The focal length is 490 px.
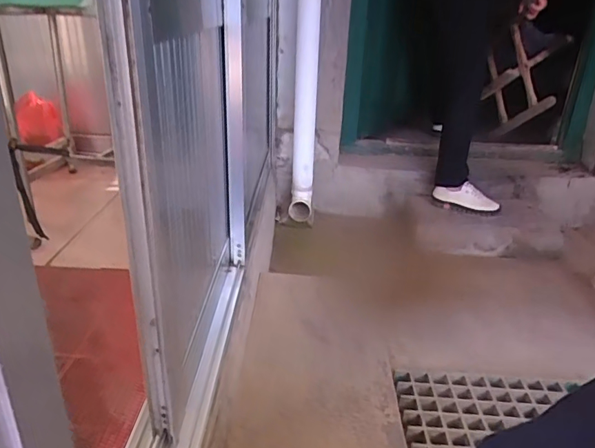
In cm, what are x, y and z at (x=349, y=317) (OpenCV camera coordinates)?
(12.0, 21.8, 114.4)

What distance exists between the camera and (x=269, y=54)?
1650 millimetres

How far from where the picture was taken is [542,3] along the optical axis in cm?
178.6

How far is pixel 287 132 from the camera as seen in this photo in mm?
1805

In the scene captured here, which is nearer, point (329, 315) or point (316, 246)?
point (329, 315)

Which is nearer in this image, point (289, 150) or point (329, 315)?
point (329, 315)

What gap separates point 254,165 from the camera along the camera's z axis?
168.7cm

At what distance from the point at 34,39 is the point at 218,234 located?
108.6 cm

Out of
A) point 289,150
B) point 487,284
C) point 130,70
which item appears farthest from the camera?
point 289,150

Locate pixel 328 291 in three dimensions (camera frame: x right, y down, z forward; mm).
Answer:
(77, 169, 1232)

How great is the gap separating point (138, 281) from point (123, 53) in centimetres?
25.4

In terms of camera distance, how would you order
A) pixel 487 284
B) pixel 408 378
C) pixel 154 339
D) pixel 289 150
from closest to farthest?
pixel 154 339
pixel 408 378
pixel 487 284
pixel 289 150

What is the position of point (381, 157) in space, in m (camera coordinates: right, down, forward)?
(0.315, -0.251, 1.842)

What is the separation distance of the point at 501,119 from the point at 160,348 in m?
1.804

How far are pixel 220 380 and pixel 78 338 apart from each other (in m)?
0.281

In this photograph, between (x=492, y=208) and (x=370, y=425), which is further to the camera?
(x=492, y=208)

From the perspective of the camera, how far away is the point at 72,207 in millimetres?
1528

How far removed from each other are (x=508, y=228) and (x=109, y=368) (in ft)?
4.145

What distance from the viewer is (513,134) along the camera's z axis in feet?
6.058

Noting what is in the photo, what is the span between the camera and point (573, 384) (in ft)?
3.472

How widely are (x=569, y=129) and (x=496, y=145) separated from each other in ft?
1.024

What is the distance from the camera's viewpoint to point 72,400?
743 mm

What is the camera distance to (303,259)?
5.183 ft
